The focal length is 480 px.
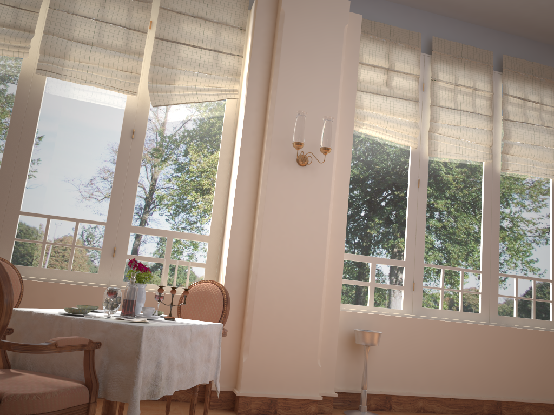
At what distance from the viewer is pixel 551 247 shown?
496 centimetres

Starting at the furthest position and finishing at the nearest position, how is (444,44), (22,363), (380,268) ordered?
(444,44), (380,268), (22,363)

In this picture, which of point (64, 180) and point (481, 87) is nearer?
point (64, 180)

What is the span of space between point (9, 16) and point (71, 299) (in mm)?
2234

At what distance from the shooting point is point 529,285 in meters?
4.83

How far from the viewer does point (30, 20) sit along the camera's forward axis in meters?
3.75

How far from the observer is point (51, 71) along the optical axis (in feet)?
12.3

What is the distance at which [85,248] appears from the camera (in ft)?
12.4

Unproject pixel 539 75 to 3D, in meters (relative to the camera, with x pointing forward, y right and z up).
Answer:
(5.19, 2.84, 1.49)

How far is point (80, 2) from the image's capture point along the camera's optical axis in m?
3.90

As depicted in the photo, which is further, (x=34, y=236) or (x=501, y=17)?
(x=501, y=17)

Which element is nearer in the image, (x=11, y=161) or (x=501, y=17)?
(x=11, y=161)

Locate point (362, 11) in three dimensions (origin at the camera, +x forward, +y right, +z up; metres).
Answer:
(4.89, 0.87, 2.06)

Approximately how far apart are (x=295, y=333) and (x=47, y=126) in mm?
2564

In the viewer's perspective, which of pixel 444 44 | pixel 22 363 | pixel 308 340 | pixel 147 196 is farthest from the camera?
pixel 444 44

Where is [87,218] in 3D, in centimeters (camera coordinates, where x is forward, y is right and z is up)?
(384, -151, -4)

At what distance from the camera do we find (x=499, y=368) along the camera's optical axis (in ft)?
14.5

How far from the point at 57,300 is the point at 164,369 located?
182 cm

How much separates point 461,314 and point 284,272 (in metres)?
2.00

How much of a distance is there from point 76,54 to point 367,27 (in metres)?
2.70

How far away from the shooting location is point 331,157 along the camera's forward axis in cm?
391

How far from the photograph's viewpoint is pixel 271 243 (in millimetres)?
3670

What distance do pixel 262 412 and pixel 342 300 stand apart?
4.12 feet
